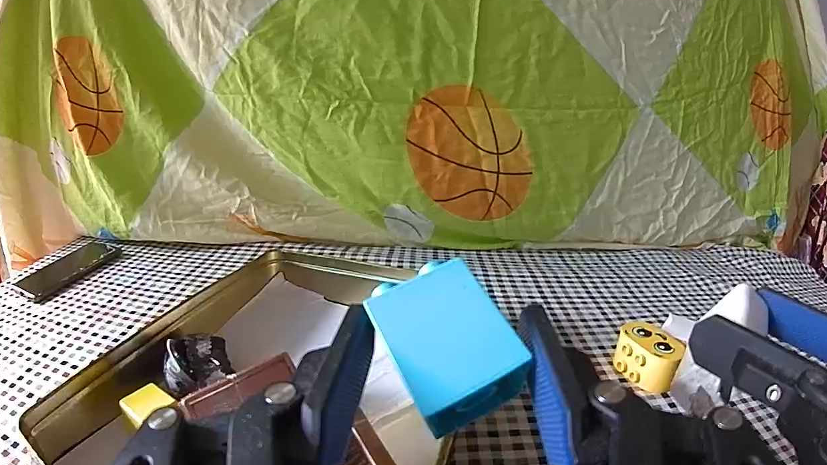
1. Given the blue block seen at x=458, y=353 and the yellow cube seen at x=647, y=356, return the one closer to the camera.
The blue block
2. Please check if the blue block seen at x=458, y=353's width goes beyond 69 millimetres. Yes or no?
No
